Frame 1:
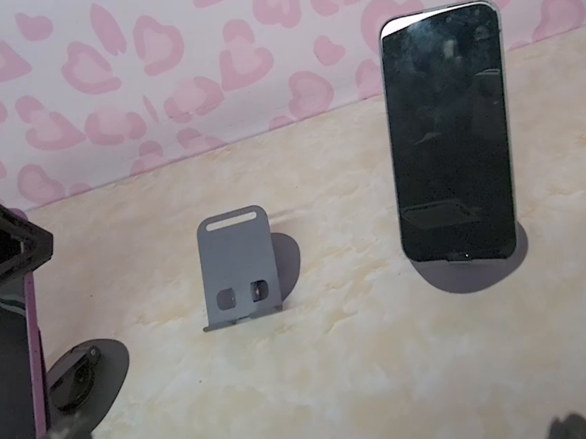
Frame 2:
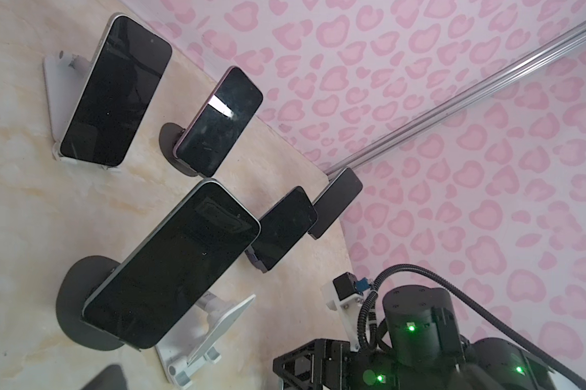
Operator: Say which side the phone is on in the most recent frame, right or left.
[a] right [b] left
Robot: b
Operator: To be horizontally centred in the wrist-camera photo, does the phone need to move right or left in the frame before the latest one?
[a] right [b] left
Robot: b
